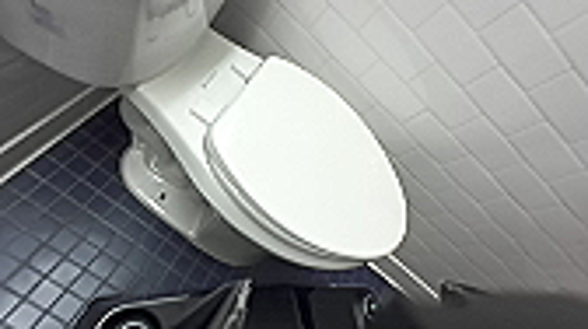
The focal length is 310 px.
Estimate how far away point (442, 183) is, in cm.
80.6
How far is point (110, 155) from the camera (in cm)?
85.4
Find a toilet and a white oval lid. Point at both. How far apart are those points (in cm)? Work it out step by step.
Toilet: pixel (257, 166), depth ≈ 50.2 cm
White oval lid: pixel (292, 145), depth ≈ 56.1 cm
Gap across the image ≈ 6.9 cm
Depth gap = 56.1 − 50.2 = 5.9 cm
Straight-line distance = √(gap across the image² + depth gap²) = √(6.9² + 5.9²) = 9.1 cm
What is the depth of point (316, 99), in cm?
65.1
